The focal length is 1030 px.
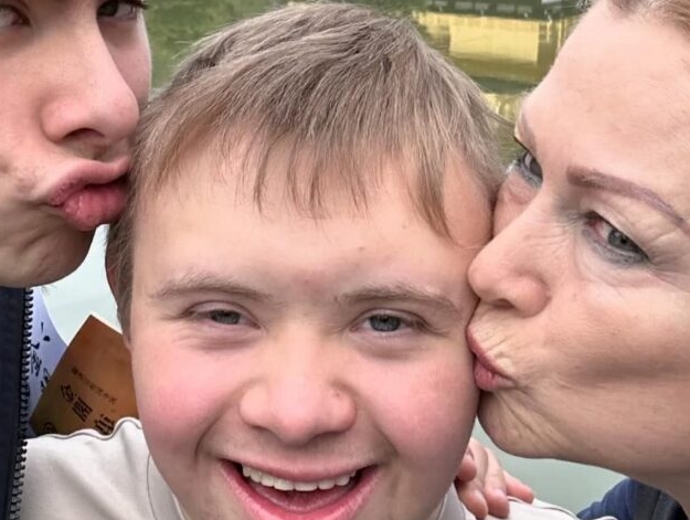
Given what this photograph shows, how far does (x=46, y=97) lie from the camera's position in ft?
3.74

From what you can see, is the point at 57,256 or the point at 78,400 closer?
the point at 57,256

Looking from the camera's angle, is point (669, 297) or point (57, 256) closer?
point (669, 297)

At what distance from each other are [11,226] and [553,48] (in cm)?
842

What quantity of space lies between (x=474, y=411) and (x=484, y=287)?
16cm

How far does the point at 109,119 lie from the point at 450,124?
401mm

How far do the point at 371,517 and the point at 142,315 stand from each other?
1.14 ft

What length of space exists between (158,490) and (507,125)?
2.28 feet

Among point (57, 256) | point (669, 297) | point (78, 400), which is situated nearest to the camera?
point (669, 297)

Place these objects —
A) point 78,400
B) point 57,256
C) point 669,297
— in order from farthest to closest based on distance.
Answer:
point 78,400 > point 57,256 > point 669,297

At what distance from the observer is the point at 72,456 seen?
143 centimetres

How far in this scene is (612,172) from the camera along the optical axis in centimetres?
102

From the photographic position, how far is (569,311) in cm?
108

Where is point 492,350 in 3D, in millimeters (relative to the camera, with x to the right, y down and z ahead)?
(159, 97, 1124)

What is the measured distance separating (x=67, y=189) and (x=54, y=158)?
38 mm

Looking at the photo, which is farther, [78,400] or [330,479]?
[78,400]

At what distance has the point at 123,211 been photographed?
128 centimetres

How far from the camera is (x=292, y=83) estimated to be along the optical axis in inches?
47.6

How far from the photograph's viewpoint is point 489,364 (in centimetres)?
114

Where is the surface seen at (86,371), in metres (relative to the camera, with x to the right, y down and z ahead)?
(-0.39, 0.17, 1.56)

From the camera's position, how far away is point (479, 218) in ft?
3.97

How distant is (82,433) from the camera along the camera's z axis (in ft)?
4.90

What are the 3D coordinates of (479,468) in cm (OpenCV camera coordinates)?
(19, 30, 148)
